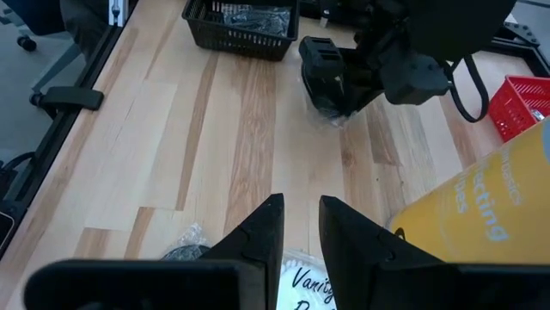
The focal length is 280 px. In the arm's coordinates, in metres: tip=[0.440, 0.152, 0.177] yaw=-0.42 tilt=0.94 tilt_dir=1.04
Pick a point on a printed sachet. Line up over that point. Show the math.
Printed sachet: at (300, 284)
Spot straight below the gripper: (256, 281)
Offset right in the image ≈ 0.038 m
Offset up in the image ≈ -0.006 m
Image right, in the arm's axes = (cos(yaw), sin(yaw)) = (cos(-0.42), sin(-0.42)) = (0.913, -0.408)
Image up, in the arm's axes = (-sin(yaw), cos(yaw)) = (0.408, 0.913)
Move = offset right × image right + offset up × image up = 0.038 × (0.913, -0.408) + (-0.006) × (0.408, 0.913) = (0.032, -0.021) m
Target = tip + move = (0.440, 0.152) + (0.032, -0.021) = (0.472, 0.131) m
Distance to move = √(0.032² + (-0.021)²) = 0.038 m
Lined up to begin with (within 0.02 m)? 0.038 ≥ 0.02, so no
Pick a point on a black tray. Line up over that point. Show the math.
Black tray: at (240, 38)
Spot straight below the gripper: (256, 281)
Offset right in the image ≈ -0.039 m
Offset up in the image ≈ 0.301 m
Image right, in the arm's axes = (cos(yaw), sin(yaw)) = (cos(-0.42), sin(-0.42)) = (0.913, -0.408)
Image up, in the arm's axes = (-sin(yaw), cos(yaw)) = (0.408, 0.913)
Move = offset right × image right + offset up × image up = -0.039 × (0.913, -0.408) + 0.301 × (0.408, 0.913) = (0.087, 0.291) m
Target = tip + move = (0.440, 0.152) + (0.087, 0.291) = (0.527, 0.443) m
Distance to move = √(0.087² + 0.291²) = 0.304 m
Lined up to begin with (within 0.02 m)? 0.304 ≥ 0.02, so no
